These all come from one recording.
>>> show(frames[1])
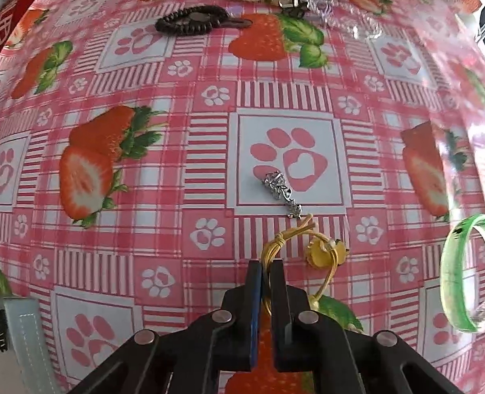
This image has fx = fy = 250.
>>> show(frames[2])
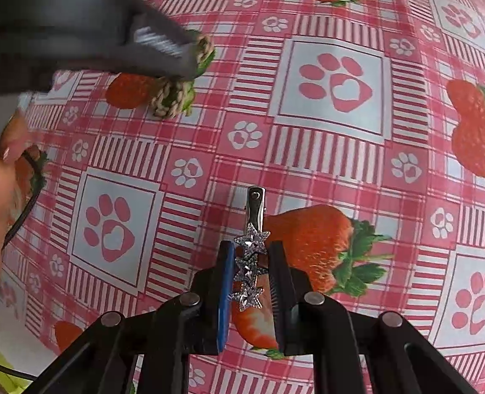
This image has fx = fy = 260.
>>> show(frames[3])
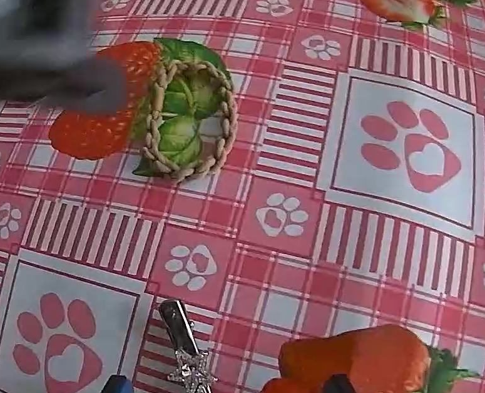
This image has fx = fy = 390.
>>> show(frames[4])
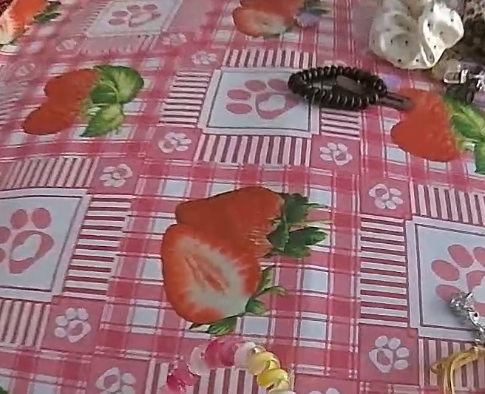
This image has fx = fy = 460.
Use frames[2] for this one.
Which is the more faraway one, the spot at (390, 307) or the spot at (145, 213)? spot at (145, 213)
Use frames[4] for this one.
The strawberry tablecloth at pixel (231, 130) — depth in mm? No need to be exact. 288
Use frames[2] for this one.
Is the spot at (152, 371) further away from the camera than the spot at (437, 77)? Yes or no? no
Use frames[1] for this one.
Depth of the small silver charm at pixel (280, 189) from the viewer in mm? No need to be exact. 145
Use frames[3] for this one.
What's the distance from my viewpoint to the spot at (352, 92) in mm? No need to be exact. 171
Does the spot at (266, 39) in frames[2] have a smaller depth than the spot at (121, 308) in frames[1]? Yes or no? no
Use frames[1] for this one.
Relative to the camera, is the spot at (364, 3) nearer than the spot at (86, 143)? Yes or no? no
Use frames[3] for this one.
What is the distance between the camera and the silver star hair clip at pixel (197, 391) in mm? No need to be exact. 122
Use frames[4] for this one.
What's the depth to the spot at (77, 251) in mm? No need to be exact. 236
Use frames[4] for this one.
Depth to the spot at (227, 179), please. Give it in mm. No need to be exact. 263
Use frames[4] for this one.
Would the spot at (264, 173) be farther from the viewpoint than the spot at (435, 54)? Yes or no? no
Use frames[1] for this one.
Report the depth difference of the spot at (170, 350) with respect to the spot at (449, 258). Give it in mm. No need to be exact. -34
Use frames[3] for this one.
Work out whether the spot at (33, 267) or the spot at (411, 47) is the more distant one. spot at (411, 47)
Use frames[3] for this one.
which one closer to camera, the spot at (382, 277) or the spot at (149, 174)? spot at (382, 277)
